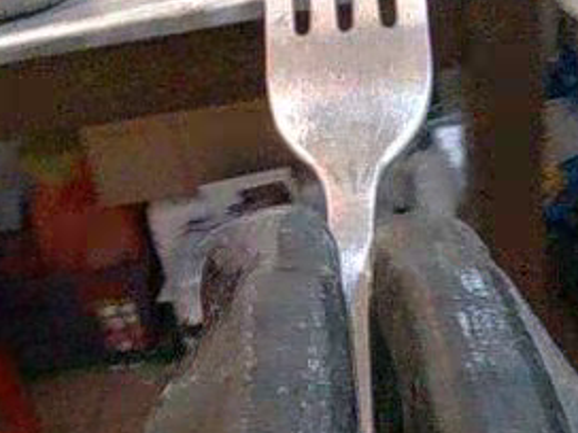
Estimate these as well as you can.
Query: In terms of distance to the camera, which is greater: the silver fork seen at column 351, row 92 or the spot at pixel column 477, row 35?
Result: Of the silver fork seen at column 351, row 92 and the spot at pixel column 477, row 35, the one farther from the camera is the spot at pixel column 477, row 35.
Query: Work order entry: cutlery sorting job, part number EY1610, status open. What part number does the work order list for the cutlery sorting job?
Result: The work order lists part number EY1610.
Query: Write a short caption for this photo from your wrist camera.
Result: Metal fork between two gripper fingers
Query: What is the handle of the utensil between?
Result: Your two gripper fingers
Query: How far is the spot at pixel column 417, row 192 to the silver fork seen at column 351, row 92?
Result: A straight line from the spot at pixel column 417, row 192 to the silver fork seen at column 351, row 92 would be 110.8 cm long.
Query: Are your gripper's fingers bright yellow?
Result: No, they are dark grey.
